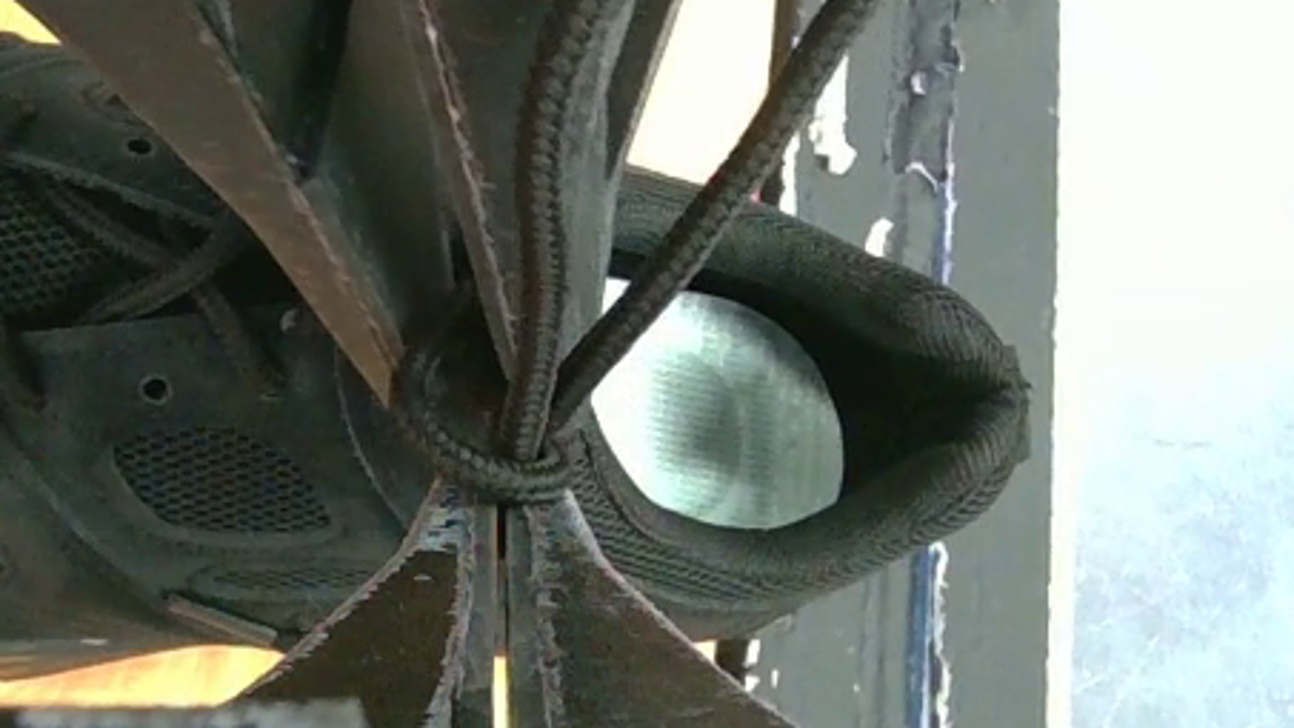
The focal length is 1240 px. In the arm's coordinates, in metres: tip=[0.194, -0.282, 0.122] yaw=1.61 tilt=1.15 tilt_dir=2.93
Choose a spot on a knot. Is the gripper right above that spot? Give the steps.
Knot: pixel (447, 392)
Going straight down, the gripper lands at: (225, 513)
Error right in the image ≈ -0.017 m, after correcting for the viewing angle (in raw pixels, the point is right of the landing spot)
Error up in the image ≈ 0.008 m
Image right, in the arm's axes = (cos(yaw), sin(yaw)) = (cos(1.61), sin(1.61)) = (-0.039, 0.999)
Image up, in the arm's axes = (-sin(yaw), cos(yaw)) = (-0.999, -0.039)
Move = error right × image right + error up × image up = -0.017 × (-0.039, 0.999) + 0.008 × (-0.999, -0.039) = (-0.007, -0.017) m
Goal = tip + move = (0.194, -0.282) + (-0.007, -0.017) = (0.187, -0.299) m
Length of the move = √((-0.007)² + (-0.017)²) = 0.018 m
Lined up (within 0.02 m)? 0.018 < 0.02, so yes
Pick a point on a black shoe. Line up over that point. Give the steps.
Black shoe: pixel (27, 452)
Going straight down, the gripper lands at: (225, 513)
Error right in the image ≈ -0.049 m
Error up in the image ≈ 0.004 m
Image right, in the arm's axes = (cos(yaw), sin(yaw)) = (cos(1.61), sin(1.61)) = (-0.039, 0.999)
Image up, in the arm's axes = (-sin(yaw), cos(yaw)) = (-0.999, -0.039)
Move = error right × image right + error up × image up = -0.049 × (-0.039, 0.999) + 0.004 × (-0.999, -0.039) = (-0.002, -0.049) m
Goal = tip + move = (0.194, -0.282) + (-0.002, -0.049) = (0.192, -0.331) m
Length of the move = √((-0.002)² + (-0.049)²) = 0.049 m
Lined up before the move (within 0.02 m)? 0.049 ≥ 0.02, so no
